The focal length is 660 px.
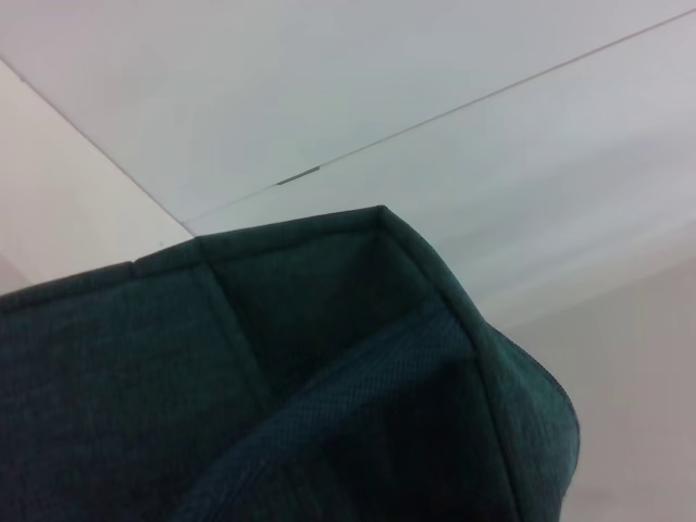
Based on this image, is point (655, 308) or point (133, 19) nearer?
point (133, 19)

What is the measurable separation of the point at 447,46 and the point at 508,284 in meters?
0.718

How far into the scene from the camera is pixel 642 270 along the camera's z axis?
1433 mm

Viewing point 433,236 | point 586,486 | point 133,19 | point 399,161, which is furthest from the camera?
point 586,486

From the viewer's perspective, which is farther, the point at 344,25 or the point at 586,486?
the point at 586,486

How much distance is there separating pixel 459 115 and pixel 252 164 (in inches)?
7.72

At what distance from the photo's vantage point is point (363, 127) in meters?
0.589

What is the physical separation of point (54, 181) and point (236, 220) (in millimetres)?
267

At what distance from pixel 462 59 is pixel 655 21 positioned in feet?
0.594

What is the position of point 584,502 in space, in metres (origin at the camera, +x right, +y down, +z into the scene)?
(0.529, 0.520, 1.455)

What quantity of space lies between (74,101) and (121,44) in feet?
0.203

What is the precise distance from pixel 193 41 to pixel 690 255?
1.330 meters

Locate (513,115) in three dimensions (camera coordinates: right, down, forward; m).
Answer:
(0.168, -0.144, 0.647)

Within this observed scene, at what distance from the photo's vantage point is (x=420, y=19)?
48.3 cm

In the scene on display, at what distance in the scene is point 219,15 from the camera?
42.6cm

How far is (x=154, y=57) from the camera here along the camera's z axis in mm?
442

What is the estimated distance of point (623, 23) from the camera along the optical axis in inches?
22.24

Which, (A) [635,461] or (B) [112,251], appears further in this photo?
(A) [635,461]

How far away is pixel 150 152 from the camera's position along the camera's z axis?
533 millimetres

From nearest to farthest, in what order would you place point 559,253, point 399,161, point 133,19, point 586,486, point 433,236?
point 133,19 < point 399,161 < point 433,236 < point 559,253 < point 586,486

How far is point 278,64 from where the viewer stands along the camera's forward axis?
0.484 metres

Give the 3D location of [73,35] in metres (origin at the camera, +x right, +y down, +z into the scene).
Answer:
(-0.163, -0.139, 0.407)

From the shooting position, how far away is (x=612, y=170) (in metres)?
0.843
